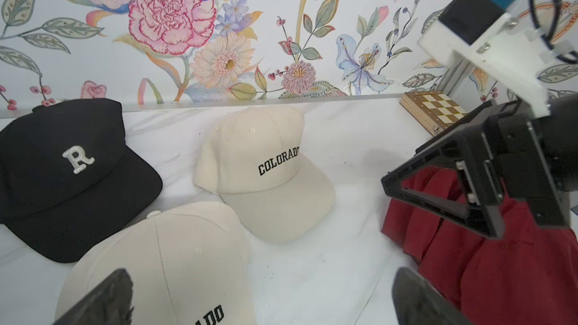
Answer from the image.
Query: which one closer to gripper, the back black cap near (63, 183) or the cream fabric cap near (252, 167)?
Result: The cream fabric cap
Query: What's the sideways correction so the jaws line up with the maroon cap near (520, 283)?
Result: Right 10.7 inches
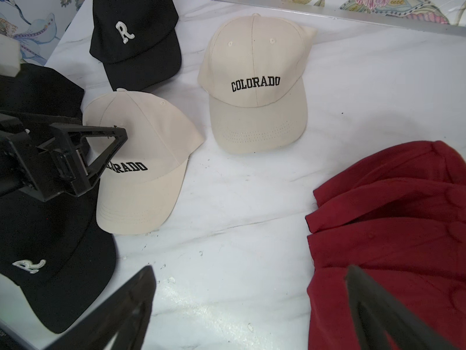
Query: which one closer to gripper, the black fabric cap near (146, 57) or the maroon cap near (418, 159)?
Result: The maroon cap
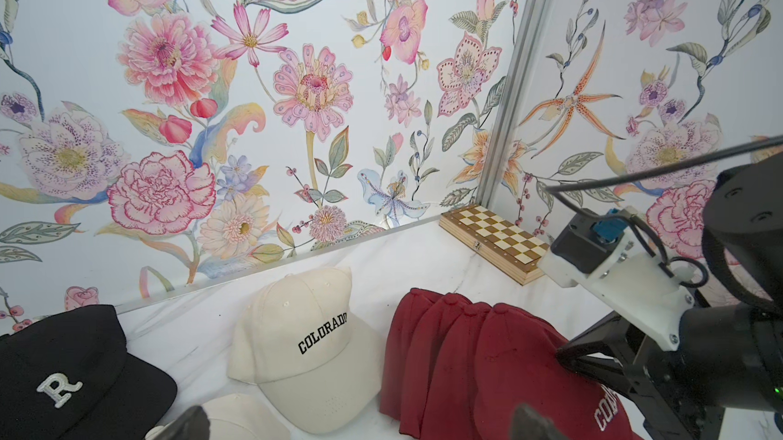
Query: which one closer to gripper, the back black cap near (48, 407) or the maroon cap near (418, 301)?
Result: The maroon cap
